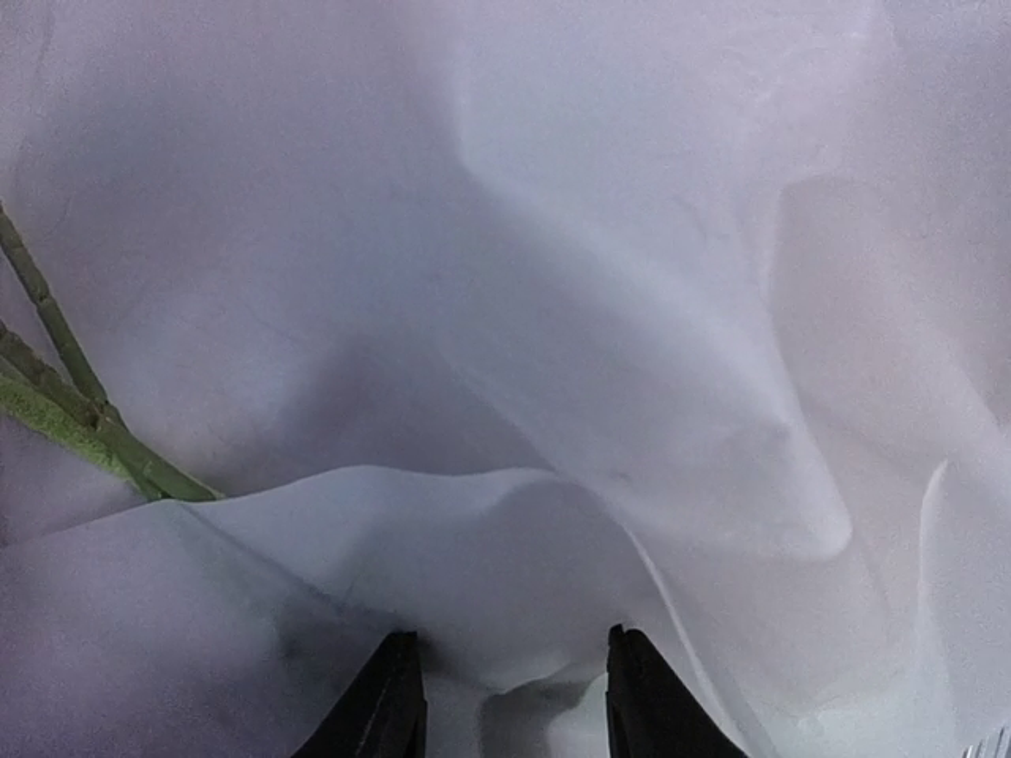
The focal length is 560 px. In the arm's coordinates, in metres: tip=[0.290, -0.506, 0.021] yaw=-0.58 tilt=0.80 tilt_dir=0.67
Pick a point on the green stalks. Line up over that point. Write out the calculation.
Green stalks: at (79, 419)
Spot straight below the gripper: (504, 650)
Error right in the image ≈ -0.088 m
Error up in the image ≈ 0.041 m
Image right, in the arm's axes = (cos(yaw), sin(yaw)) = (cos(-0.58), sin(-0.58)) = (0.836, -0.548)
Image up, in the arm's axes = (-sin(yaw), cos(yaw)) = (0.548, 0.836)
Move = error right × image right + error up × image up = -0.088 × (0.836, -0.548) + 0.041 × (0.548, 0.836) = (-0.051, 0.083) m
Target = tip + move = (0.290, -0.506) + (-0.051, 0.083) = (0.239, -0.423) m
Distance to move = √((-0.051)² + 0.083²) = 0.097 m
Lined up to begin with (within 0.02 m)? 0.097 ≥ 0.02, so no
